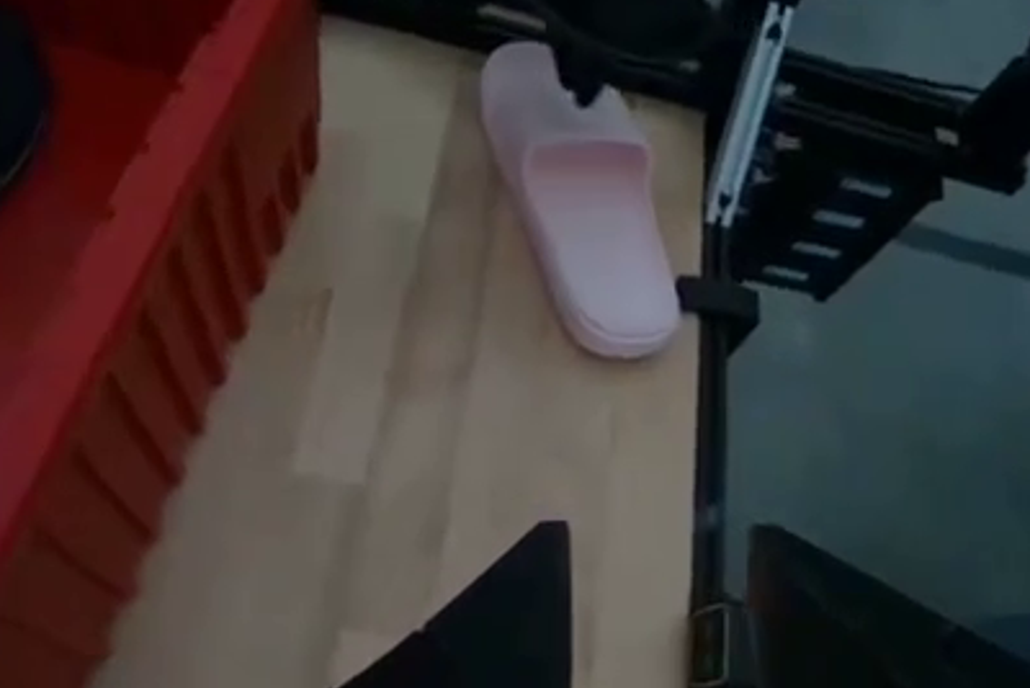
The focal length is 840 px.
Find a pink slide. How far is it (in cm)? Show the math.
Position in the image: (570, 150)
Opposite edges: (524, 221), (650, 170)
Span in the image = √((650 - 524)² + (221 - 170)²) = 136 px
True span ≈ 9.8 cm
Depth = focal length × true span / span in the image = 840 × 9.8 / 136 = 60.5 cm
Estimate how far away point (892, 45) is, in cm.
205.9
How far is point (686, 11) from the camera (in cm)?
43.8
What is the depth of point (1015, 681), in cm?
6.5
